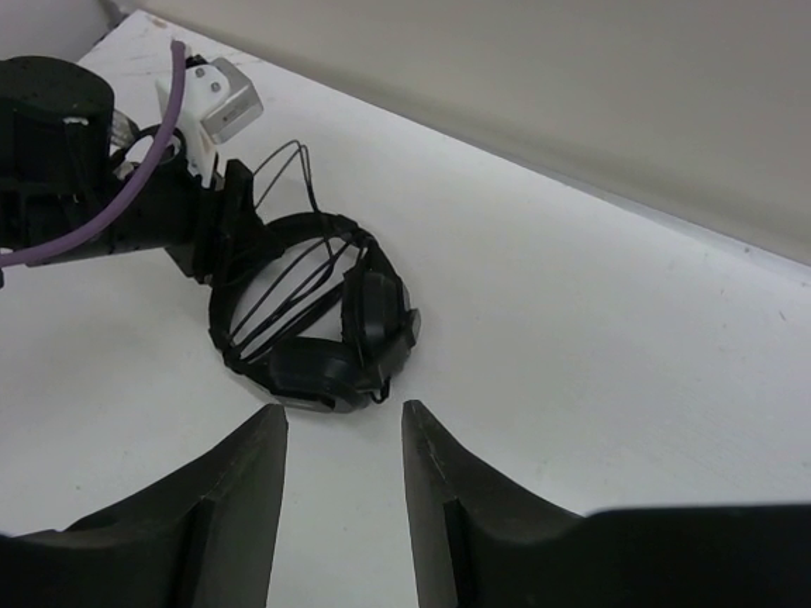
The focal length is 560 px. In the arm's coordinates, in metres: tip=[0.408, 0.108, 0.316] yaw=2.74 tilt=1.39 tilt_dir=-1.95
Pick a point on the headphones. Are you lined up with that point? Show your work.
Headphones: at (314, 373)
Where the gripper would land if lowered vertically: (420, 564)
Offset right in the picture ≈ -0.065 m
Offset up in the picture ≈ 0.125 m
Picture right, in the arm's axes = (cos(yaw), sin(yaw)) = (cos(2.74), sin(2.74)) = (-0.920, 0.391)
Picture up, in the arm's axes = (-sin(yaw), cos(yaw)) = (-0.391, -0.920)
Move = offset right × picture right + offset up × picture up = -0.065 × (-0.920, 0.391) + 0.125 × (-0.391, -0.920) = (0.011, -0.140) m
Goal = tip + move = (0.408, 0.108) + (0.011, -0.140) = (0.419, -0.032) m
Distance to move = √(0.011² + (-0.140)²) = 0.140 m
Lined up (within 0.02 m)? 0.140 ≥ 0.02, so no
